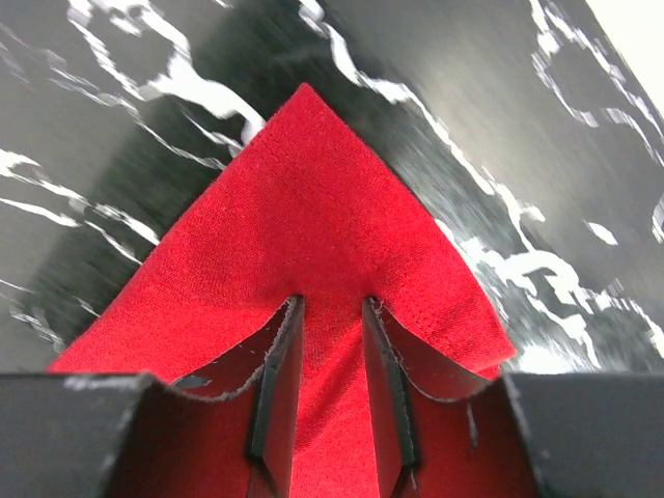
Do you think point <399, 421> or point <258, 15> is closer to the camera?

point <399, 421>

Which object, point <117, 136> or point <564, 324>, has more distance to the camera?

point <564, 324>

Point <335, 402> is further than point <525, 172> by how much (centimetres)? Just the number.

2.8

